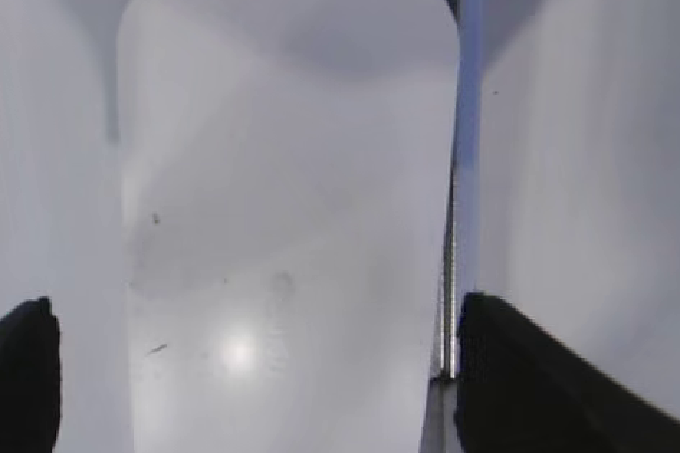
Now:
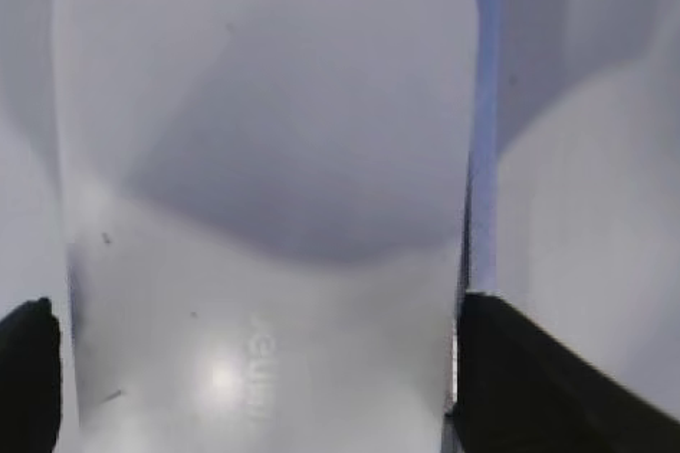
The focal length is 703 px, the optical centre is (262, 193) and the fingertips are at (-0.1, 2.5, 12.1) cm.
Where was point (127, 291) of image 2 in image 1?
[166, 259]
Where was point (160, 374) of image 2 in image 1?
[195, 333]
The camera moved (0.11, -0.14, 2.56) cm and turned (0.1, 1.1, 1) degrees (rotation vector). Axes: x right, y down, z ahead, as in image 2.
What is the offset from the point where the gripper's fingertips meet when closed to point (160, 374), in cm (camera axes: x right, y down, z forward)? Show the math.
Match in image 1: (195, 333)
Lens distortion: small
With the camera's turn undone = (195, 333) rotated by (-0.1, -1.1, -1) degrees = (184, 336)
Disparity in y = 336 - 374 = -38 px
Pixels from centre = 336 - 193 = 143 px
Depth = (focal length · move down - pixels from centre · move ahead) / disparity = (703 · (-0.14) - 143 · 2.56) / (-38) = (-98.42 - 366.08) / (-38) = -464.5 / (-38) = 12.2 cm
Right of the camera = (x - centre x) · depth / focal length = (160 - 262) · 12.2 / 703 = -1.8 cm
Down from the camera = (y - centre y) · depth / focal length = (374 - 193) · 12.2 / 703 = 3.1 cm
From the fingertips = (right, down, depth) - fingertips = (-1.8, 3.1, 12.2) - (-0.1, 2.5, 12.1) = (-1.7, 0.6, 0.1) cm
Between the fingers? yes
